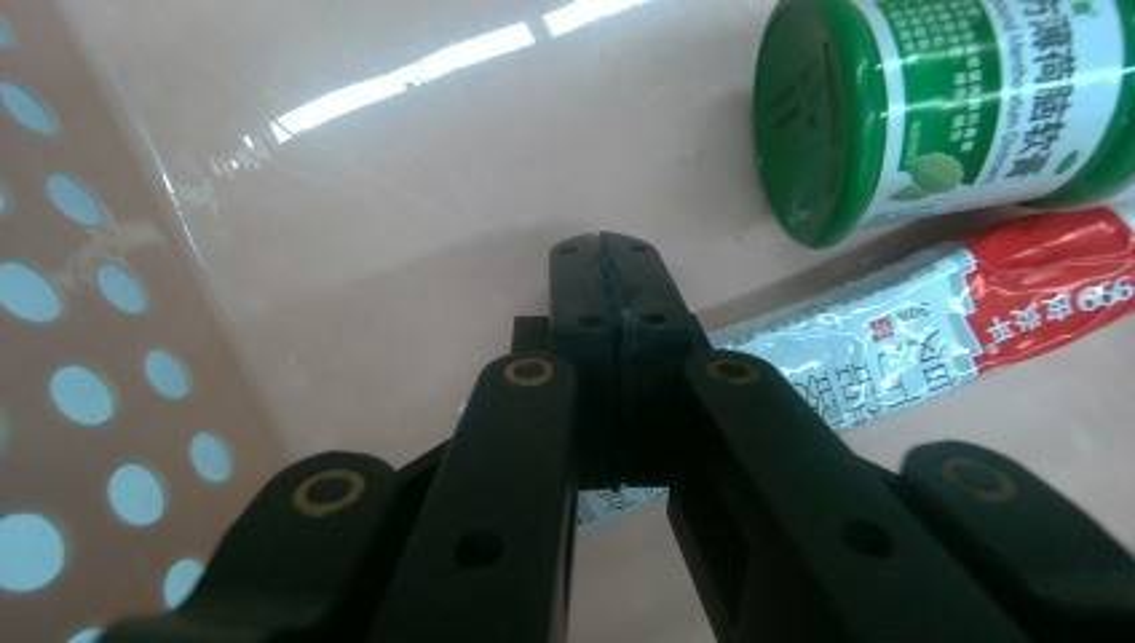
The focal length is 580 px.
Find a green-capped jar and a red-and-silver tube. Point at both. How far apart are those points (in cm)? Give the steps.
Green-capped jar: pixel (938, 108), depth ~ 7.5 cm
Red-and-silver tube: pixel (924, 322), depth ~ 10.0 cm
Offset across the image ~ 3.1 cm
Depth offset = 10.0 - 7.5 = 2.5 cm
Total distance = sqrt(offset across the image**2 + depth offset**2) = sqrt(3.1**2 + 2.5**2) = 4.0 cm
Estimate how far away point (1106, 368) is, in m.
0.117
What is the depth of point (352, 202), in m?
0.113
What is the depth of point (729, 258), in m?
0.114
